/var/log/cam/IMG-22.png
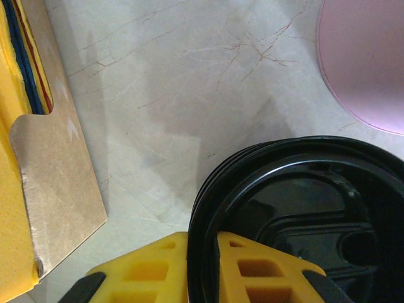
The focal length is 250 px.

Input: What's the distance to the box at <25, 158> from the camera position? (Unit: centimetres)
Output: I'd estimate 9.0 cm.
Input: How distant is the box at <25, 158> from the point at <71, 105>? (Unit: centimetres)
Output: 5.4 cm
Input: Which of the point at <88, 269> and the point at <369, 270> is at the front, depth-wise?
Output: It's the point at <369, 270>.
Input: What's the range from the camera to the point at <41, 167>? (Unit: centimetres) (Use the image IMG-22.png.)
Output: Close to 9.9 cm.
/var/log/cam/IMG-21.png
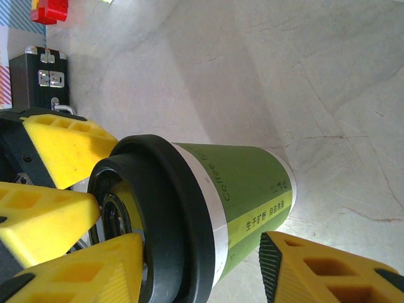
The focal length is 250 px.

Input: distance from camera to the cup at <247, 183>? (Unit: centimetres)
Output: Somewhere near 12.4 cm.
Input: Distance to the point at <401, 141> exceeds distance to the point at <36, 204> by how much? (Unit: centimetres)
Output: Close to 2.6 cm.
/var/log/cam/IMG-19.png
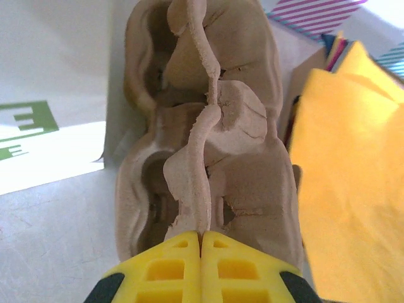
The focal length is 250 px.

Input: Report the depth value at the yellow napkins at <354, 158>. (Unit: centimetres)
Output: Close to 23.6 cm.
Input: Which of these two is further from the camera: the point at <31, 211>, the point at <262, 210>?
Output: The point at <31, 211> lies farther out.
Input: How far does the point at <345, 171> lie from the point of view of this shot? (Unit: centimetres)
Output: That's 22.9 cm.
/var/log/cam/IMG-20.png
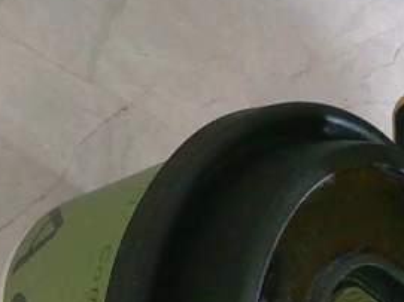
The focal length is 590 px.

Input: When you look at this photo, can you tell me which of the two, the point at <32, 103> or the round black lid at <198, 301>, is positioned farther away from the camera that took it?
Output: I'd go with the point at <32, 103>.
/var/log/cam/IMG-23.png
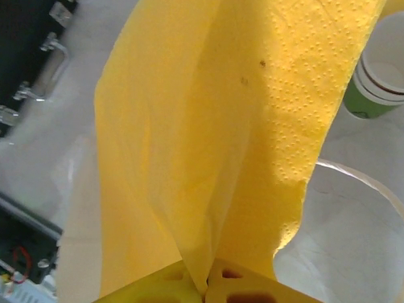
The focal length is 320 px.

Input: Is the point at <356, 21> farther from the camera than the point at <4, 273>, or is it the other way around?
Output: The point at <4, 273> is further away.
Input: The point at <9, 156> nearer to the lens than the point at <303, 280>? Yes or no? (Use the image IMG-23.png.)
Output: No
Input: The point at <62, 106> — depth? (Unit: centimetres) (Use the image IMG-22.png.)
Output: Roughly 12.5 cm from the viewpoint.
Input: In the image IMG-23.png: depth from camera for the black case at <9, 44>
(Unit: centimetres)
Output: It's roughly 50.2 cm from the lens.
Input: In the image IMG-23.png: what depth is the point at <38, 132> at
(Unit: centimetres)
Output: Estimated at 54.0 cm.
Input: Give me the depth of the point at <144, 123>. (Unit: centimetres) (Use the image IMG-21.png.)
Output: Looks like 30.7 cm.
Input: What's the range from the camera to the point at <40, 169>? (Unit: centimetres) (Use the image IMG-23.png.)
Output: Close to 52.7 cm.
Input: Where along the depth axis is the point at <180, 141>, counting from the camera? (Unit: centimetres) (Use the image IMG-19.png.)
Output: 16.8 cm from the camera.
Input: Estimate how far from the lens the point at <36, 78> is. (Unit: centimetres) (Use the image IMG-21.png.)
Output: Depth: 43.1 cm.
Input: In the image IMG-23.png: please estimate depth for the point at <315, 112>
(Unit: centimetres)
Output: It's about 8.7 cm away.
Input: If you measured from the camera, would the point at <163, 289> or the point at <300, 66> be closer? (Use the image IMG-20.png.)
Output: I'd say the point at <163, 289>.
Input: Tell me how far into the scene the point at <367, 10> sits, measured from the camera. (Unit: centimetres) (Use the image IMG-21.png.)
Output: Estimated at 14.0 cm.
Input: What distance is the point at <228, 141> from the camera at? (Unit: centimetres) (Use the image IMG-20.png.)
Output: Close to 10.7 cm.
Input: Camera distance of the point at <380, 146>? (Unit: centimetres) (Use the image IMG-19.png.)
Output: It's 24.9 cm away.
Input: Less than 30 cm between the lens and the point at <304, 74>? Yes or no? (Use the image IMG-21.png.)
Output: Yes
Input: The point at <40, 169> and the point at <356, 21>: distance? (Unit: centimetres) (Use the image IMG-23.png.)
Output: Straight line: 54.8 cm.
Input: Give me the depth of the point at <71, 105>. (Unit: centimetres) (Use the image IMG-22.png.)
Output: Looks like 13.5 cm.
